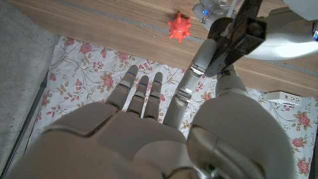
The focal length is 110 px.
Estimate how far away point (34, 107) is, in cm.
56.5
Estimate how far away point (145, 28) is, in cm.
39.4
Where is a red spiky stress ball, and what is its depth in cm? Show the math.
Location: (179, 26)
Endpoints: (173, 20), (187, 35)
Size in the image = √((187 - 173)² + (35 - 20)²) = 21 px
True size ≈ 5.3 cm
Depth = focal length · true size / size in the image = 110 · 5.3 / 21 = 27.8 cm
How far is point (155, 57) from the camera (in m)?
0.584
